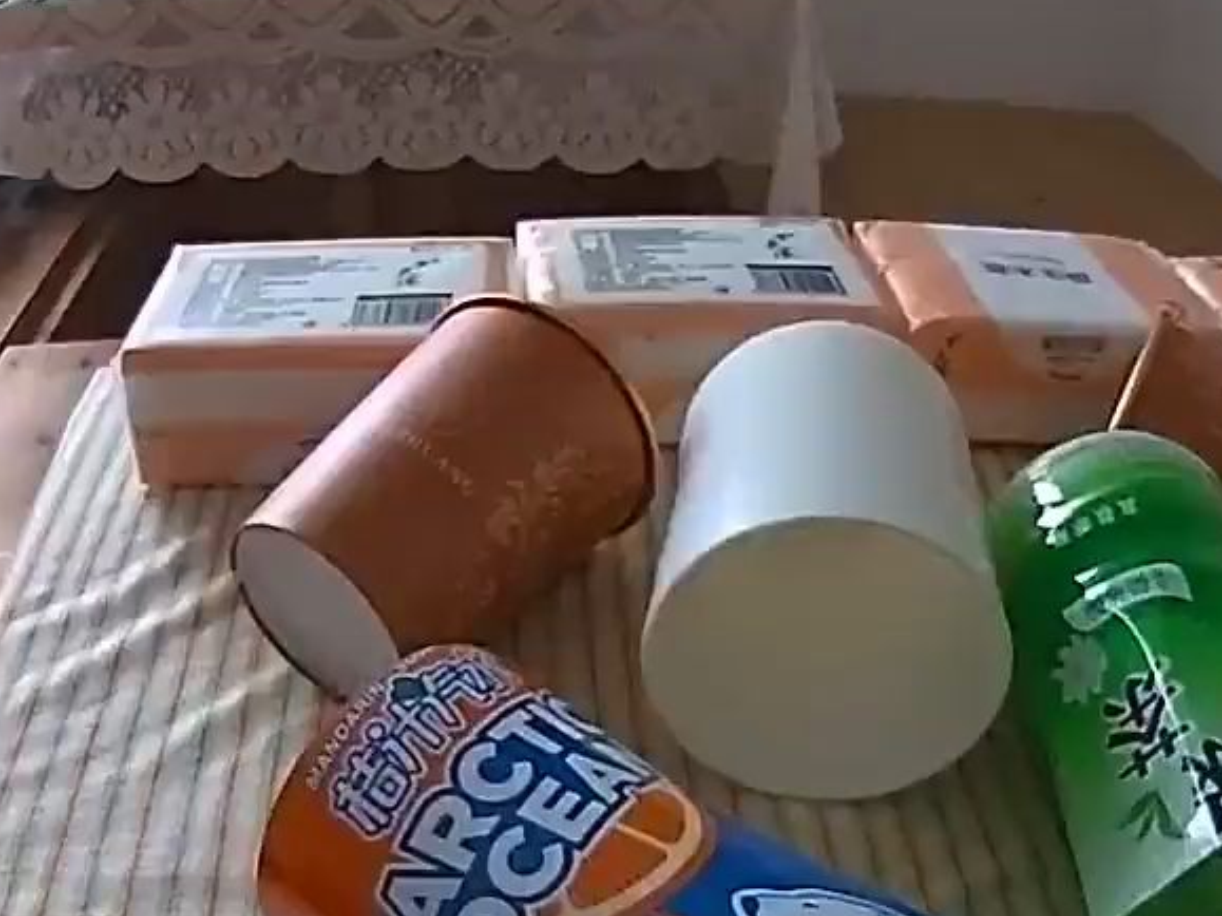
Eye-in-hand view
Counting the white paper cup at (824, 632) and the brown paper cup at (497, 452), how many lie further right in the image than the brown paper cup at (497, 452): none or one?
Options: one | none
one
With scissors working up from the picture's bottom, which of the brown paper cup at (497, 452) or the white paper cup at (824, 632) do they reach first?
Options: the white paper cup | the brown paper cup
the white paper cup
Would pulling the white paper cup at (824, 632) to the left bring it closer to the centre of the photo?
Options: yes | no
yes
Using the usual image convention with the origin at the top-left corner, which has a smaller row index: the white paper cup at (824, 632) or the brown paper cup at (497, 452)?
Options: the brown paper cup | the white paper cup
the brown paper cup
